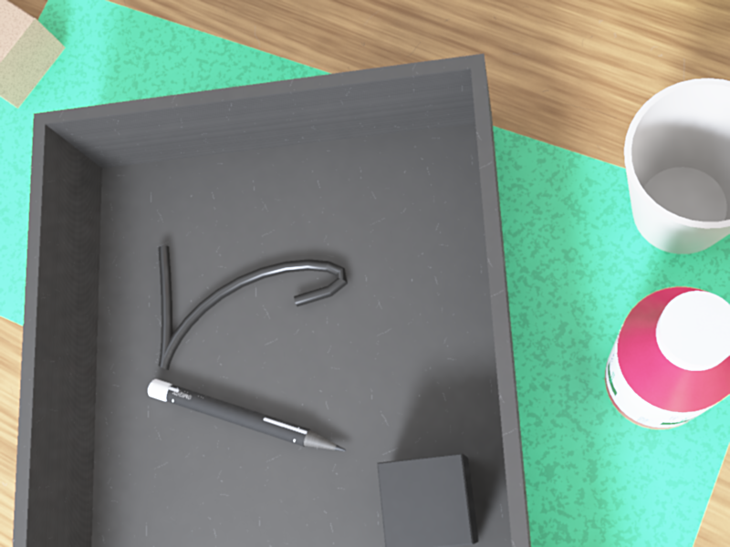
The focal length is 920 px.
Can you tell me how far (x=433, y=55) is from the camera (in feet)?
1.899

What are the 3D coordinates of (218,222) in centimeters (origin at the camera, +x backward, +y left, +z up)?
(-57.4, 9.1, 3.2)

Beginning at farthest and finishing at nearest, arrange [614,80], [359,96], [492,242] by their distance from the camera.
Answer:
[614,80]
[359,96]
[492,242]

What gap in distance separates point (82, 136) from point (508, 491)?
0.321m

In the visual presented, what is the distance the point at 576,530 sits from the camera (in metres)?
0.494

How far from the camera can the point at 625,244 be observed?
0.527 metres

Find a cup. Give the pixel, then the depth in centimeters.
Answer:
(682, 166), 52.7 centimeters

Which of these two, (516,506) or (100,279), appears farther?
(100,279)

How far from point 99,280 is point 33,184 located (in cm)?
8.2

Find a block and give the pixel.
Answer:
[427,501]

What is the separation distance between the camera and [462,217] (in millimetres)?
546

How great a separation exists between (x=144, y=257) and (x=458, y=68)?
22.9 centimetres

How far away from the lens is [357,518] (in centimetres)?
51.4

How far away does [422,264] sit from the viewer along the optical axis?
1.781 feet

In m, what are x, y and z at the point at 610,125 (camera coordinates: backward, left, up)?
(-0.546, -0.146, 0.088)

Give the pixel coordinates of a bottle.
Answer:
(671, 358)

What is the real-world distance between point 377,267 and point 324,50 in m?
0.151

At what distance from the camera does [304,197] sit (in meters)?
0.568

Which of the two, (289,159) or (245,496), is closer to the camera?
(245,496)

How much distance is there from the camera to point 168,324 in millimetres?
557
